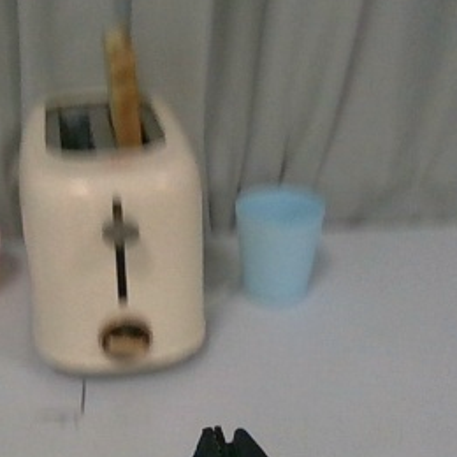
Question: width of the toaster? Answer in cm.
Answer: 12.3 centimetres

